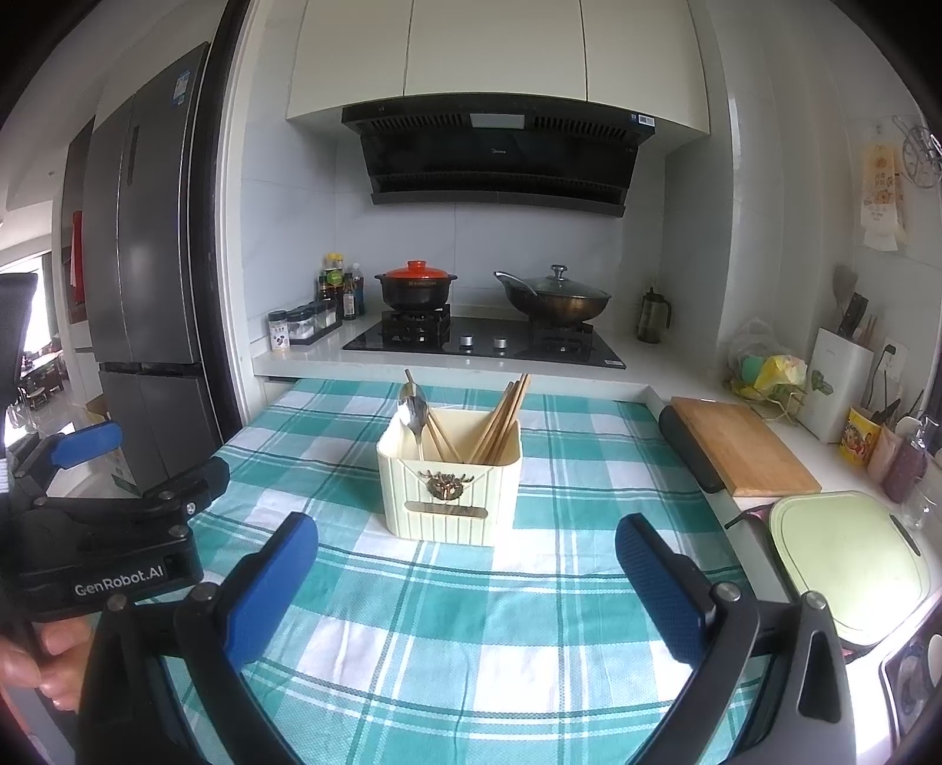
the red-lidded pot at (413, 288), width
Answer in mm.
202 millimeters
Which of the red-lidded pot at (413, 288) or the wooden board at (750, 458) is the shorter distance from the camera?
the wooden board
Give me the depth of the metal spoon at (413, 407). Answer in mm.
468 millimeters
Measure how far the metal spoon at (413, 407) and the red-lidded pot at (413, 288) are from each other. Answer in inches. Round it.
25 inches
